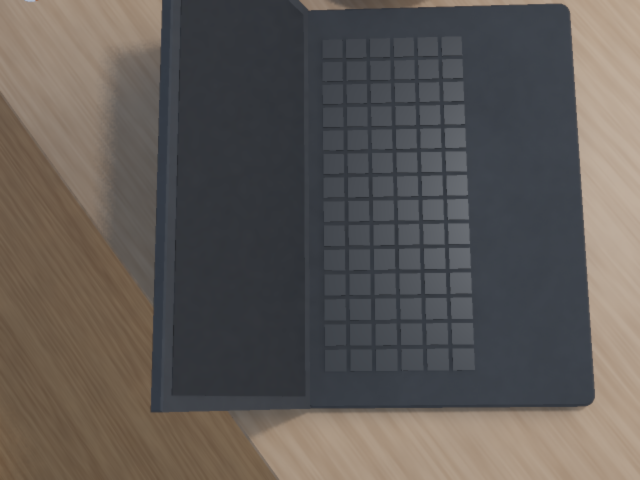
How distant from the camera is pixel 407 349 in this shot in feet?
2.119

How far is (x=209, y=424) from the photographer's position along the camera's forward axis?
149.3 cm

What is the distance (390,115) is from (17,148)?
1111mm

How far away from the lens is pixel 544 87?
0.679 metres

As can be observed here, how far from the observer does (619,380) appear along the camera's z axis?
0.647 m

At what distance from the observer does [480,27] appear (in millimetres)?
691

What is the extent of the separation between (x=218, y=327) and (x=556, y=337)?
26.5 cm

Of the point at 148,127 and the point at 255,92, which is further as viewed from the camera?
the point at 148,127

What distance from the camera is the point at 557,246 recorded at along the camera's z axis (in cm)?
65.6

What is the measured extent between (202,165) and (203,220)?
0.034 metres

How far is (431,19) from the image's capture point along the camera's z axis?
694mm

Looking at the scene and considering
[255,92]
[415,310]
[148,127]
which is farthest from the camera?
[148,127]

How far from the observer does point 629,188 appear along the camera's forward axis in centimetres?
67.4

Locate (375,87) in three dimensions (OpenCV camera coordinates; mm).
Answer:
(44, -121, 685)

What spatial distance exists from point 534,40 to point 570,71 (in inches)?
1.48

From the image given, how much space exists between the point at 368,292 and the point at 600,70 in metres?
0.259

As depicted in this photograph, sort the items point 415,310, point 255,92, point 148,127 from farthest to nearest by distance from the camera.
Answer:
point 148,127 → point 415,310 → point 255,92

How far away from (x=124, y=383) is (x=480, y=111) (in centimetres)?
101.9

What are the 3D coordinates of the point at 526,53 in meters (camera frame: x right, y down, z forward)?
(0.163, -0.148, 0.685)

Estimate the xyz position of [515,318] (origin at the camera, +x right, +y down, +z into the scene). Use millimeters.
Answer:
(146, 59, 647)

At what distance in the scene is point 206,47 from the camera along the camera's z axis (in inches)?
21.37
